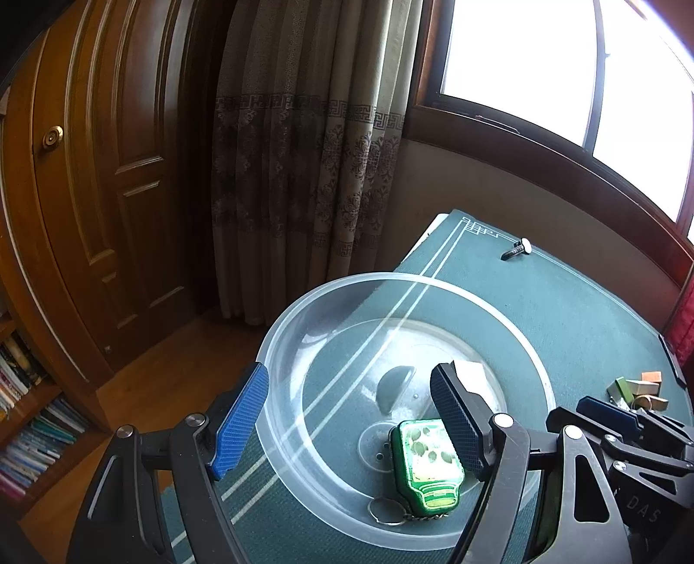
depth from camera for the spot at 348,502
A) 2.8 cm
B) 7.4 cm
C) 4.6 cm
D) 12.0 cm
Answer: D)
depth from camera for the spot at 384,76
A) 88.5 cm
B) 51.7 cm
C) 151.5 cm
Answer: B)
depth from camera for the spot at 388,403
A) 17.9 cm
B) 29.2 cm
Answer: A)
depth from camera for the spot at 564,352
A) 48.4 cm
B) 23.5 cm
Answer: B)
depth from camera for the spot at 413,454
A) 13.0 cm
B) 26.6 cm
Answer: A)
depth from camera for the spot at 271,273
A) 90.4 cm
B) 45.8 cm
Answer: A)
distance camera the spot at 564,267
A) 199.4 cm
B) 91.8 cm
C) 42.3 cm
Answer: C)
How far is the spot at 271,273 located from the spot at 348,502?
A) 816.0 cm
B) 180.6 cm
C) 383.9 cm
D) 84.9 cm
Answer: D)
